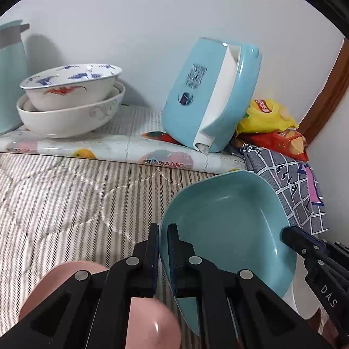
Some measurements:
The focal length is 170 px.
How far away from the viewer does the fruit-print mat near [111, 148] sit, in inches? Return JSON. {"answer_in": 8.7}
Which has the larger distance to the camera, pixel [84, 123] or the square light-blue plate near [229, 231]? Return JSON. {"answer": "pixel [84, 123]"}
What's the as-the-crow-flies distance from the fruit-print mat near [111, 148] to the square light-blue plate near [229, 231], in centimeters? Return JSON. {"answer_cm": 18.6}
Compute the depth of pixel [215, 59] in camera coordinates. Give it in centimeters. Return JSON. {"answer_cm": 19.3}
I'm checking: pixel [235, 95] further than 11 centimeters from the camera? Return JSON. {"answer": true}
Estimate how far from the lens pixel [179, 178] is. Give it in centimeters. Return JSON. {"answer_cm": 25.5}
